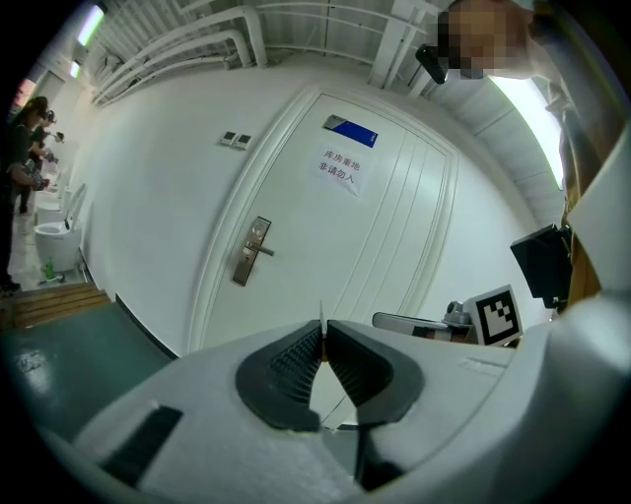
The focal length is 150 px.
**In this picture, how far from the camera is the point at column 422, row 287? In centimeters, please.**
about 69.3 centimeters

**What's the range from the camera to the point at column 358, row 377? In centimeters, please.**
about 7.1 centimeters

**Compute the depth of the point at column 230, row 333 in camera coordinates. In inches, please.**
about 26.4 inches

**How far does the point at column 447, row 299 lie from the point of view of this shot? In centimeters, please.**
about 69.7 centimeters

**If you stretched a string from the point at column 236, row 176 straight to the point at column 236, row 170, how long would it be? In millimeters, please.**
about 35 millimeters

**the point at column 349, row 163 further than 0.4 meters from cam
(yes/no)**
yes

